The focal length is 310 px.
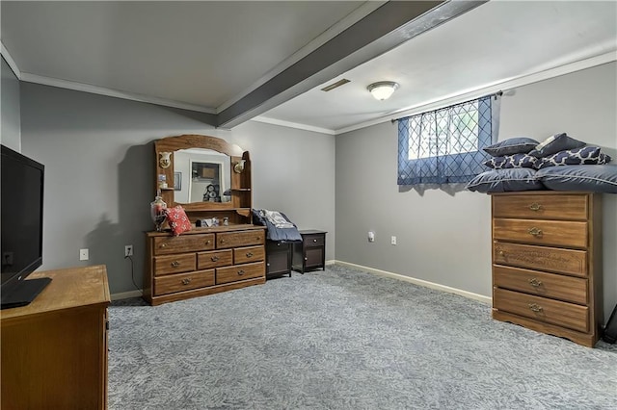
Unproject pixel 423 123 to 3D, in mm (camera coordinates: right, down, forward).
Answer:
(1460, -1032, 3908)

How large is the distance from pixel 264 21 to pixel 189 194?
237cm

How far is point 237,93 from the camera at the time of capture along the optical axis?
11.5ft

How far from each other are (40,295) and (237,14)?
1.91 meters

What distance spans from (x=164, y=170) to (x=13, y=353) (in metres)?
2.71

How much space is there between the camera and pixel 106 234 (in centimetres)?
338

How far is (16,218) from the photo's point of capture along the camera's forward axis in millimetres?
1349

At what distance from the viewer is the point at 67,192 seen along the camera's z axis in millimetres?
3166

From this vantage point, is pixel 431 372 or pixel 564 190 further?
pixel 564 190

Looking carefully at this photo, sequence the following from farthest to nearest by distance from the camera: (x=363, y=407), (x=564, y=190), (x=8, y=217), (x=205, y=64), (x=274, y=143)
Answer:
1. (x=274, y=143)
2. (x=205, y=64)
3. (x=564, y=190)
4. (x=363, y=407)
5. (x=8, y=217)

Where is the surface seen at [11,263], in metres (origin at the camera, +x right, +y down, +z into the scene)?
(-1.24, 0.24, 1.29)

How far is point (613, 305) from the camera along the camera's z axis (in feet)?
8.20

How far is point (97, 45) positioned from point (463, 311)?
3.94m

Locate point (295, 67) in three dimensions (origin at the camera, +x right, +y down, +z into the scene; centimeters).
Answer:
(-11, -115, 259)

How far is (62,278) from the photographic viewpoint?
1631 millimetres

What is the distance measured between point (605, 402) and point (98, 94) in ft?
15.7

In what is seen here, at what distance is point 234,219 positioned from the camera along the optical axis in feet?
13.8

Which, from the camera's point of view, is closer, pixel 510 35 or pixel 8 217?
pixel 8 217

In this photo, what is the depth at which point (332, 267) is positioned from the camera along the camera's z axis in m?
5.03

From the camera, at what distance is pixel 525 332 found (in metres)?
2.52

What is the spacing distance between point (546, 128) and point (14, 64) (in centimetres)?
482

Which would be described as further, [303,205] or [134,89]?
[303,205]

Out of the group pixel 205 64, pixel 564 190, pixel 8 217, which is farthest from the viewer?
pixel 205 64
